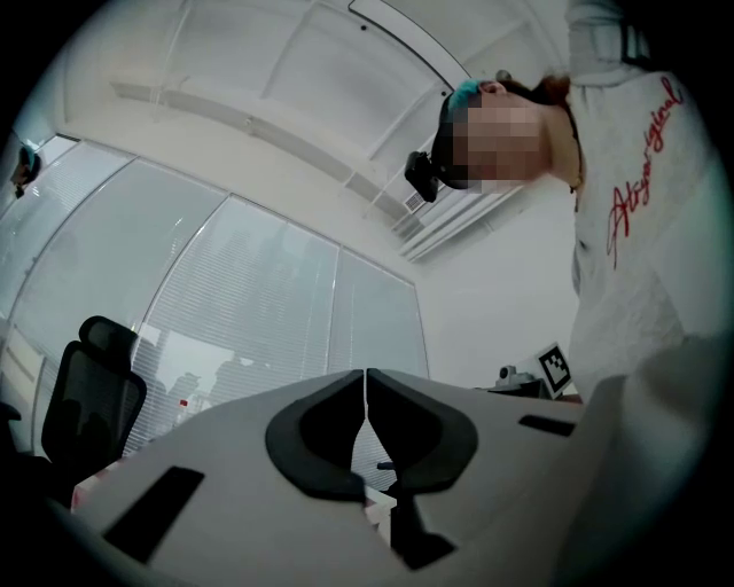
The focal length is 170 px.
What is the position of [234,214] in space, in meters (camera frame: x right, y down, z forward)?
(-0.998, -0.578, 1.065)

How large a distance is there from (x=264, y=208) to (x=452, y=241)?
2209 millimetres

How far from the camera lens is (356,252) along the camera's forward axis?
1.743 metres

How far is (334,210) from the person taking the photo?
1834 millimetres

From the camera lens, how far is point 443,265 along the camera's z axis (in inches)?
82.97

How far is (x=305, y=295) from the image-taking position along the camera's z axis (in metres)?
1.201

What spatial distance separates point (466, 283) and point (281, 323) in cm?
185.1

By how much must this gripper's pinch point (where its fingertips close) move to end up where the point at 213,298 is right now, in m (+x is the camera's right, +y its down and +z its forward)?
(-0.873, -0.009, 0.687)

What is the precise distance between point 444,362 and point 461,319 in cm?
48.7

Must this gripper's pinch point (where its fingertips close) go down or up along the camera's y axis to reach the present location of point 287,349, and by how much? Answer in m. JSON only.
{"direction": "down", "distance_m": 0.300}

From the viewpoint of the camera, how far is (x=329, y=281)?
1.394m

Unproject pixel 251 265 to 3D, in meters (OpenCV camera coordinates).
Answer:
(-0.762, -0.170, 1.026)

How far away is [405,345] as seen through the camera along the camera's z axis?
63.00 inches

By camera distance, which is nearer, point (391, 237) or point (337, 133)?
point (337, 133)

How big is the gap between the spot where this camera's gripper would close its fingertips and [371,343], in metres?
1.315

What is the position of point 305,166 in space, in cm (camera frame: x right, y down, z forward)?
(-77.1, -159.4, 186.9)

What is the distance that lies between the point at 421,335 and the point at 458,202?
1545mm

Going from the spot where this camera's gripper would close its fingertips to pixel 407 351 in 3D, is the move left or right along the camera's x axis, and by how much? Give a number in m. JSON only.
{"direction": "right", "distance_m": 0.394}

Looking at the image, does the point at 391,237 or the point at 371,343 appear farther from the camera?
the point at 391,237

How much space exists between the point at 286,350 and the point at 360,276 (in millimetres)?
943

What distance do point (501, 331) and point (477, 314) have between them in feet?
0.973

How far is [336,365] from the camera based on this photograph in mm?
1107

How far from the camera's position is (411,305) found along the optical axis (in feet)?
6.375

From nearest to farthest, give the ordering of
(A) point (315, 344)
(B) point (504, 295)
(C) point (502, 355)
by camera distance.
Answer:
(A) point (315, 344) < (C) point (502, 355) < (B) point (504, 295)

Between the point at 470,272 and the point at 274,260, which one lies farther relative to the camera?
the point at 470,272

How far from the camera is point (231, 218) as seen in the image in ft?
3.412

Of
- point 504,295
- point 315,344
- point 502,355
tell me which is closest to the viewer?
point 315,344
